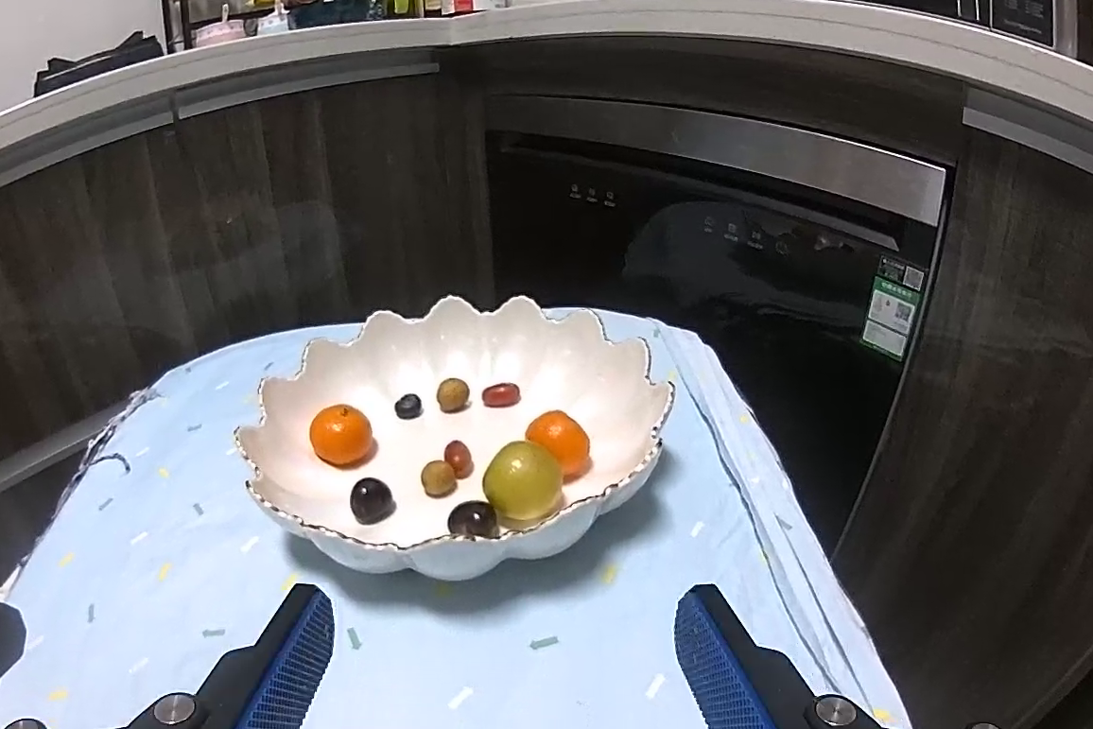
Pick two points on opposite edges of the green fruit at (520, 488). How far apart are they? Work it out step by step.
Actual span ≈ 4.7 cm
Edge pixels: (502, 516), (546, 450)
Span in pixels = √((546 - 502)² + (516 - 450)²) = 79 px
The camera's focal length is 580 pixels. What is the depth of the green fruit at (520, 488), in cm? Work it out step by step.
Depth = focal length · actual span / span in pixels = 580 · 4.7 / 79 = 34.5 cm
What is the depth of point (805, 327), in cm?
49.8
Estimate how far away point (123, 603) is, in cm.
31.2
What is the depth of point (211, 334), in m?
0.662
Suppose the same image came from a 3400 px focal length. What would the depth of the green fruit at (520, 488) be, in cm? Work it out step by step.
Depth = focal length · actual span / span in pixels = 3400 · 4.7 / 79 = 202.3 cm
